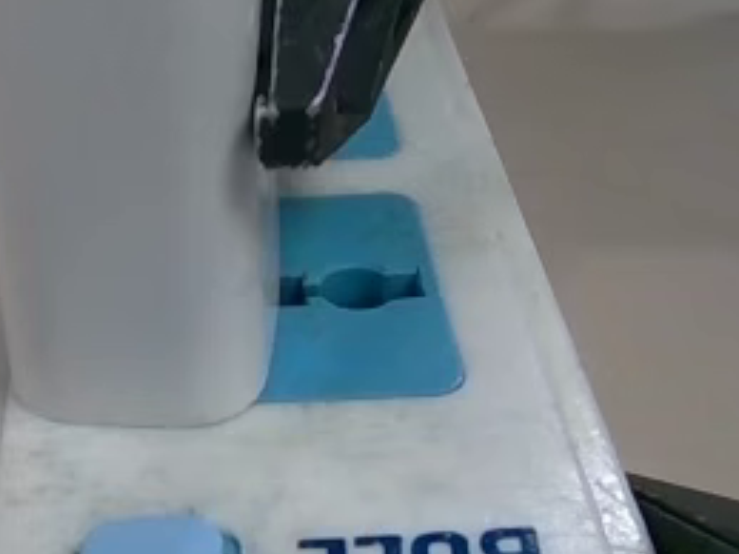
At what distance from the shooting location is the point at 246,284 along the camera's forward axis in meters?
0.096

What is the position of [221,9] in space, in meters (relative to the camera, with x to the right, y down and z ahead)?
(-0.010, -0.018, 0.079)

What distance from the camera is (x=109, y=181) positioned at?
0.278 ft

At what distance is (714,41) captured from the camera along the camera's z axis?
261 millimetres

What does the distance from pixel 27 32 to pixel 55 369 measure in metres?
0.031

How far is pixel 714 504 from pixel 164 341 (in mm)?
47

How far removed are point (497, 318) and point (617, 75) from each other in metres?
0.140

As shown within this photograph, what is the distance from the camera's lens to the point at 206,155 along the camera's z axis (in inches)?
3.38

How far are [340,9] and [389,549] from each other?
4.1 centimetres

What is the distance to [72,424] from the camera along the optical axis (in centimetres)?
9.9

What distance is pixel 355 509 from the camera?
9.3cm

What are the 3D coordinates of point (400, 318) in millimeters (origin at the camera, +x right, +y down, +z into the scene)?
(3, 4, 115)

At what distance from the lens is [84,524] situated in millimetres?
89

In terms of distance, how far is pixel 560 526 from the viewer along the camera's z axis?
0.093 meters

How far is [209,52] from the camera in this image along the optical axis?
80 mm

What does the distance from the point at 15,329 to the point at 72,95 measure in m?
0.025

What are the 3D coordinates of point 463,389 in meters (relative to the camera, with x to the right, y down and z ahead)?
(0.008, 0.011, 0.106)
